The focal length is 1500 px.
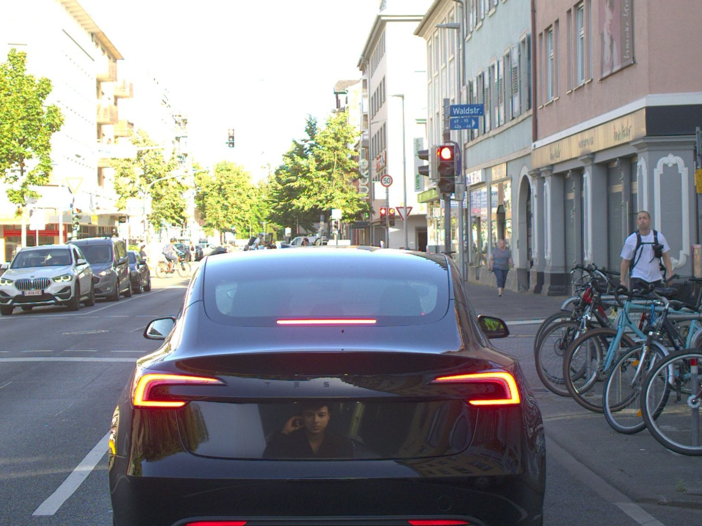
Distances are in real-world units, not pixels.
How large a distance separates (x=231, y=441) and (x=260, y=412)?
26 cm

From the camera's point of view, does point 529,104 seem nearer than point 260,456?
No

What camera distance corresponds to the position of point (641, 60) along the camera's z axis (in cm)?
2883

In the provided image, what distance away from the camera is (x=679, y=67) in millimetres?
27265

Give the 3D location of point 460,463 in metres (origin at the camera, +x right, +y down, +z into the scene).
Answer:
(0.42, 0.76, 5.78)

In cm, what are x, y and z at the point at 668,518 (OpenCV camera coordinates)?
(171, 137, 813)

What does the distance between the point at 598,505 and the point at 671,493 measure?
617mm

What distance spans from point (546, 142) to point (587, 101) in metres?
5.64

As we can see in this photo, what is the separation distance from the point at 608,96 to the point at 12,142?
19364mm

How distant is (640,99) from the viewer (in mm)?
29290

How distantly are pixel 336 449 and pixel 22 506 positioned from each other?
3.44m

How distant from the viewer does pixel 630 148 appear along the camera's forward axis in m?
30.1

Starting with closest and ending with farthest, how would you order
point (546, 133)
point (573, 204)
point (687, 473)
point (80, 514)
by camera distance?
point (80, 514) < point (687, 473) < point (573, 204) < point (546, 133)

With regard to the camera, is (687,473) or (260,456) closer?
(260,456)

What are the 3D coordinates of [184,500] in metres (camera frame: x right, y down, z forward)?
(-0.63, 0.89, 5.67)

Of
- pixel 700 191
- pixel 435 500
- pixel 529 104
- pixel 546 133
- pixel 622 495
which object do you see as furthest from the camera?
pixel 529 104

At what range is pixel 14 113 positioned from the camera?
1738 inches

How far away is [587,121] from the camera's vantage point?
34633 mm

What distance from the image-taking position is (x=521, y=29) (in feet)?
146

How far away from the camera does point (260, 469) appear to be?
5.77 m

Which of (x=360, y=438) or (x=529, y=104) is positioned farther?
(x=529, y=104)

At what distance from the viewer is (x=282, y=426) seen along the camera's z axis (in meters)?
5.76

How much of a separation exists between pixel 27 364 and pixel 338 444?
1329 cm
